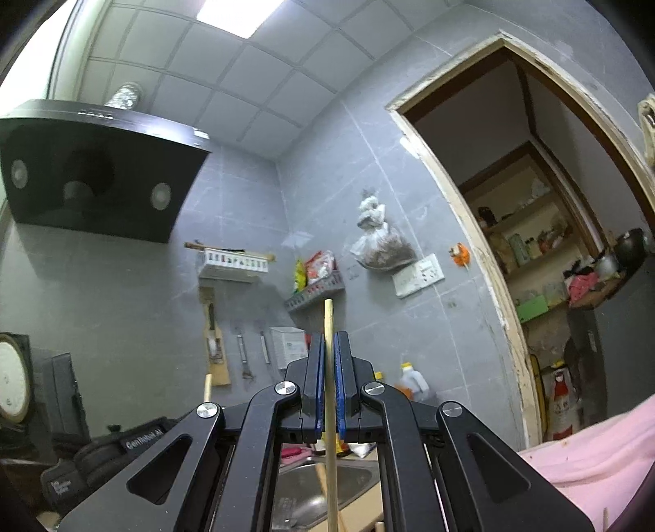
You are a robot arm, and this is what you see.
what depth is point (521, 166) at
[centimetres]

147.0 centimetres

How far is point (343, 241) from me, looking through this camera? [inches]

40.6 inches

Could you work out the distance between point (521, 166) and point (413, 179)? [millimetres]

1564 millimetres

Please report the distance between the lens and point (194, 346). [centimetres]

72.4 centimetres

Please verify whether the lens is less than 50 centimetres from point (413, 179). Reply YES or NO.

NO

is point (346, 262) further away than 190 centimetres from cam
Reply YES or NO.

NO

